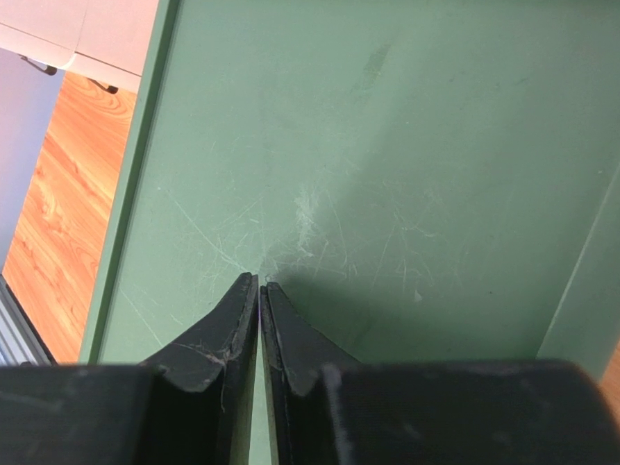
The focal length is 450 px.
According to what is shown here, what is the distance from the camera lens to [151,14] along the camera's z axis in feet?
1.23

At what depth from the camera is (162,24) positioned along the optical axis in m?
0.17

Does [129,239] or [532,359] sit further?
[129,239]

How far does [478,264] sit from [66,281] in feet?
2.05

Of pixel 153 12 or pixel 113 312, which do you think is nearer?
pixel 113 312

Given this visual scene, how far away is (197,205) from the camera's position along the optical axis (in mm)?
165

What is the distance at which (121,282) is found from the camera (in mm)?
191

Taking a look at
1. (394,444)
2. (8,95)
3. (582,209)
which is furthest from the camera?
(8,95)

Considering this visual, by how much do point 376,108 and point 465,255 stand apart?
4.7 cm

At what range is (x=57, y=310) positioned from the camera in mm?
612

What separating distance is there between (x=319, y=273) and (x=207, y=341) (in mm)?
55

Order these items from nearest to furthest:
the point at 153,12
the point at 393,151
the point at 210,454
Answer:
the point at 210,454 < the point at 393,151 < the point at 153,12

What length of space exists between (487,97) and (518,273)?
4.3cm

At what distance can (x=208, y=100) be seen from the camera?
162 millimetres

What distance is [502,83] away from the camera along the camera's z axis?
113 millimetres

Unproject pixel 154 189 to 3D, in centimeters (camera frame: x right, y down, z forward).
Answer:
(-6.4, -1.7, 17.8)

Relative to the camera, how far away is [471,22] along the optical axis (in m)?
0.12

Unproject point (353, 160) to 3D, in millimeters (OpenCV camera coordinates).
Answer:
(12, -21, 131)

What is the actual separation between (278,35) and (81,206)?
53.6cm

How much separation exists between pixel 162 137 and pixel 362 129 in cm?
8.6

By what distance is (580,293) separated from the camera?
0.10m

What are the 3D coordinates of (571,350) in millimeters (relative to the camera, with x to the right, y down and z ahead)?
(57, 26, 103)

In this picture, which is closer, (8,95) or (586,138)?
(586,138)
